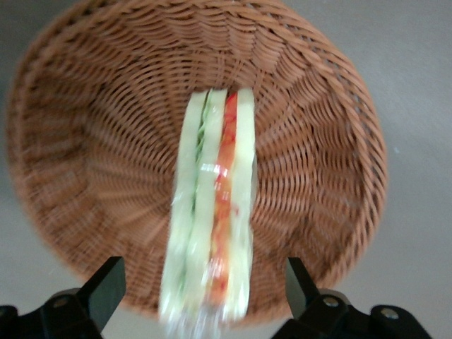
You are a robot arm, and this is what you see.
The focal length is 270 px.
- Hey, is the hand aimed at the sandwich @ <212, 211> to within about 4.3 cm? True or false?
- true
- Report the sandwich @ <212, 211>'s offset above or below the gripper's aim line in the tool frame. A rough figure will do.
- 0.03 m up
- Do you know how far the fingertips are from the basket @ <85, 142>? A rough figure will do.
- 0.17 m
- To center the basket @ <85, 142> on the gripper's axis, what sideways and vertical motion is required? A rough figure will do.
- 0.12 m left and 0.07 m up
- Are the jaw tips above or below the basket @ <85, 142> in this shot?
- below
